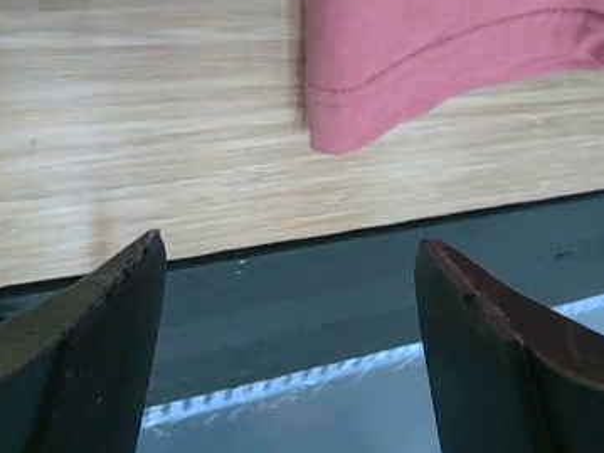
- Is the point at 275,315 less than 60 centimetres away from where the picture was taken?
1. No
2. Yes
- 2
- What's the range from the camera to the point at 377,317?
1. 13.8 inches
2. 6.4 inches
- 1
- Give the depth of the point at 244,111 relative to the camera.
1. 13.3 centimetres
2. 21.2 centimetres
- 2
